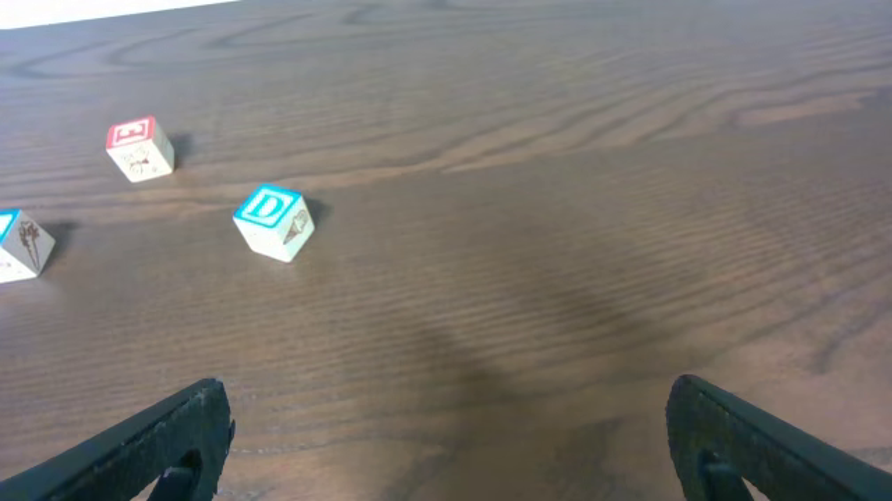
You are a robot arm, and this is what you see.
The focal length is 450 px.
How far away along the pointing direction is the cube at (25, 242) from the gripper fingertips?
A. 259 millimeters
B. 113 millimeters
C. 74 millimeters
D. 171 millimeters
D.

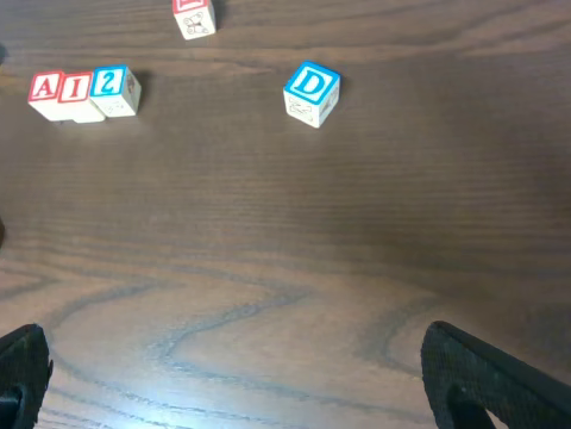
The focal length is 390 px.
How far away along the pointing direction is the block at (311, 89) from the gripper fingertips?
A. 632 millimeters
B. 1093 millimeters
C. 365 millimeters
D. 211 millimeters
D.

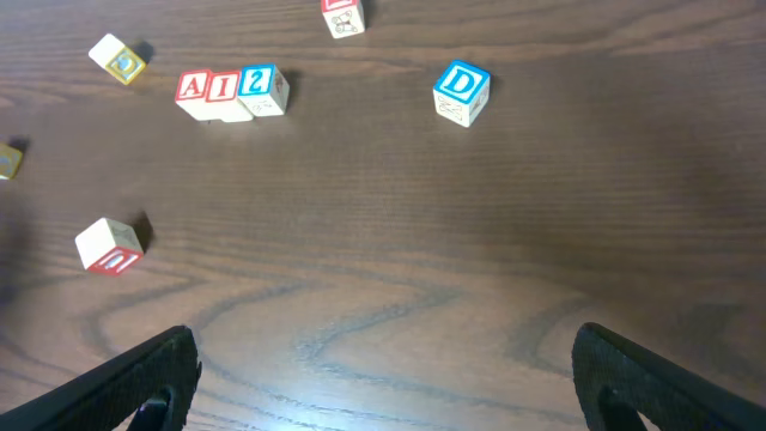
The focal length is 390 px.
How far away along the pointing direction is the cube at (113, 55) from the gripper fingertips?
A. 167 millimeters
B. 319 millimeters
B.

